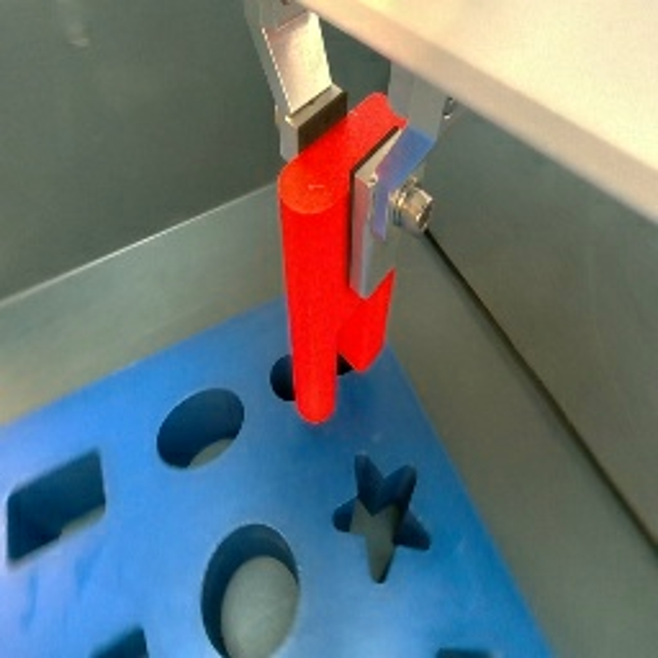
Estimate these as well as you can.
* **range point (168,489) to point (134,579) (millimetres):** 32
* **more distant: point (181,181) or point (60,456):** point (181,181)
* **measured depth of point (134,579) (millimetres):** 175
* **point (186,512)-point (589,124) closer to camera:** point (589,124)
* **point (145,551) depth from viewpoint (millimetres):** 181
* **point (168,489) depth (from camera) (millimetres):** 194
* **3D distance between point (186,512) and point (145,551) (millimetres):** 21
